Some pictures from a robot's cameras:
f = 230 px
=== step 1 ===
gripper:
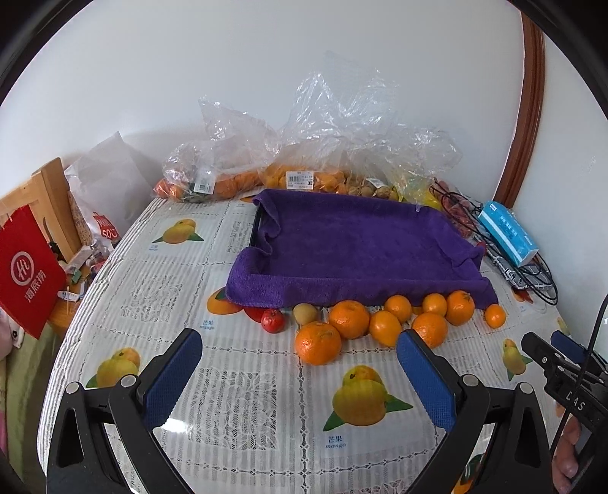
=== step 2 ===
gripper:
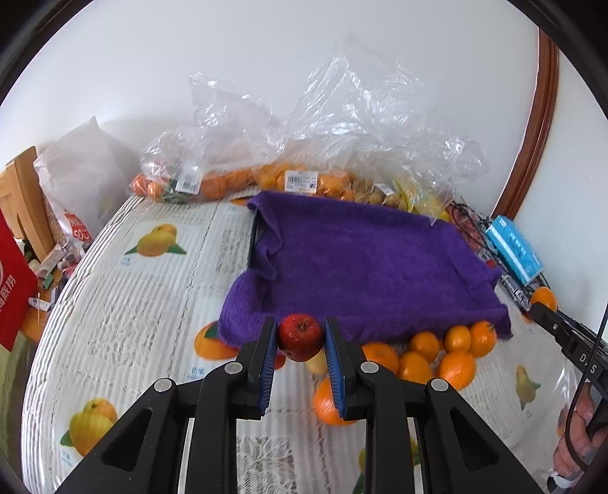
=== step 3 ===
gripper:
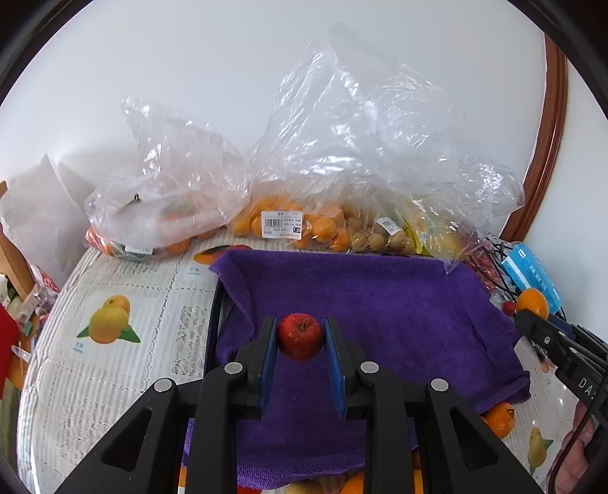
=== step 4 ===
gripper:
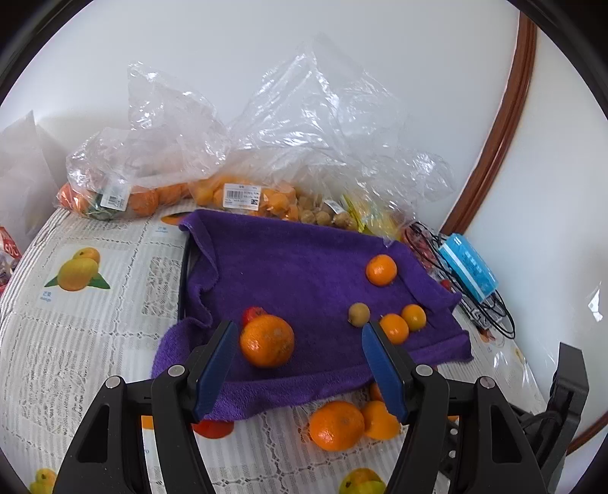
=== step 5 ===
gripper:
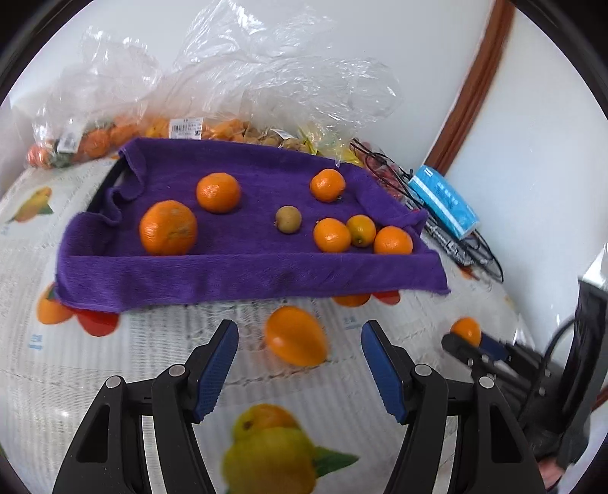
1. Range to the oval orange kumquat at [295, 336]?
12.6 cm
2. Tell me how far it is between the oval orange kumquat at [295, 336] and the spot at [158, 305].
9.2 cm
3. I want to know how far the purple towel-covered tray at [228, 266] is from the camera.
13.2 cm
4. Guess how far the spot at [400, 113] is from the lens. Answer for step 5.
46.6 cm
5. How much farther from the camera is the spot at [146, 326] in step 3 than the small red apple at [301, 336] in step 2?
8.4 cm
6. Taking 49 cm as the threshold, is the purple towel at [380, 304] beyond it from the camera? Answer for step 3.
nope
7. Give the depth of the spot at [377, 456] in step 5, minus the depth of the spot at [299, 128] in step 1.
-19.7 cm
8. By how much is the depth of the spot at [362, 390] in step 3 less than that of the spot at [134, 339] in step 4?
7.8 cm
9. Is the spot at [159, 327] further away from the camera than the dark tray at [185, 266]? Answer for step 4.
nope
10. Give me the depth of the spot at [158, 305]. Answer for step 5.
13.2 cm
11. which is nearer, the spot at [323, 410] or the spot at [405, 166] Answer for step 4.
the spot at [323, 410]
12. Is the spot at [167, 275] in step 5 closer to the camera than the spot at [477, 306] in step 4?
yep
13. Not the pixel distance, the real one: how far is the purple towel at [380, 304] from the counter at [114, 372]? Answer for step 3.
29.0 cm
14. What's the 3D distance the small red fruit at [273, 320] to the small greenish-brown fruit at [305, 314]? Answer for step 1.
3.3 cm
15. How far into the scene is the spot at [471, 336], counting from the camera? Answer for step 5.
15.3 cm
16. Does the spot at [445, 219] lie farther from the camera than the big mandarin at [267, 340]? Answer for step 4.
yep
